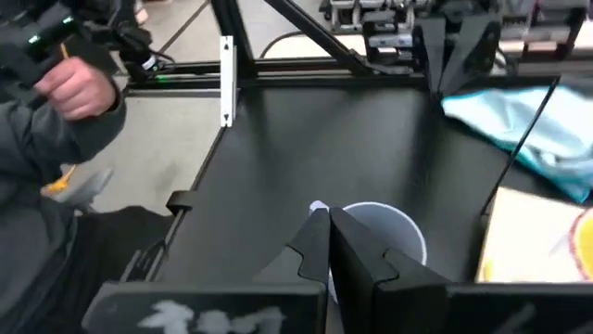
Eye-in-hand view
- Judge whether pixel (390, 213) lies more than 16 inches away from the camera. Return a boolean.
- false
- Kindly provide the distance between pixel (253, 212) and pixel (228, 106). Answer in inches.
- 8 inches
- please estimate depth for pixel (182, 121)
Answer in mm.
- 1804 millimeters
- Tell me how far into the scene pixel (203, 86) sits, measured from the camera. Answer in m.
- 0.60 meters
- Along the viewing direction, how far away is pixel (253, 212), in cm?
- 39 centimeters
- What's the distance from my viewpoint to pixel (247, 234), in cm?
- 37 centimeters
